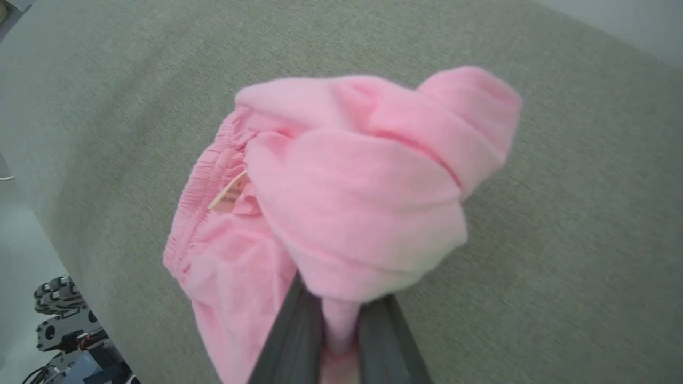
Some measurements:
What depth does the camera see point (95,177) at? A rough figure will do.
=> That's 25 cm.
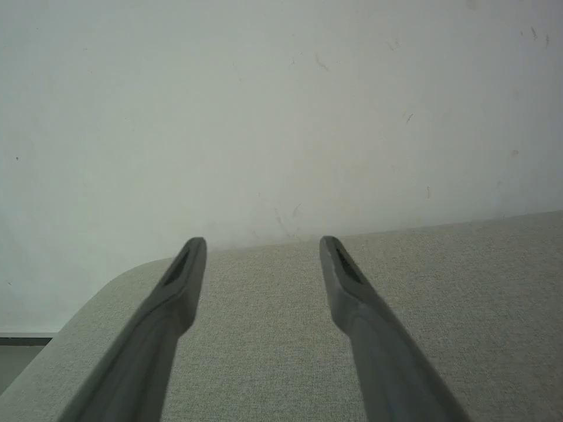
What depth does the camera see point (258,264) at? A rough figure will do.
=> That's 39 cm.
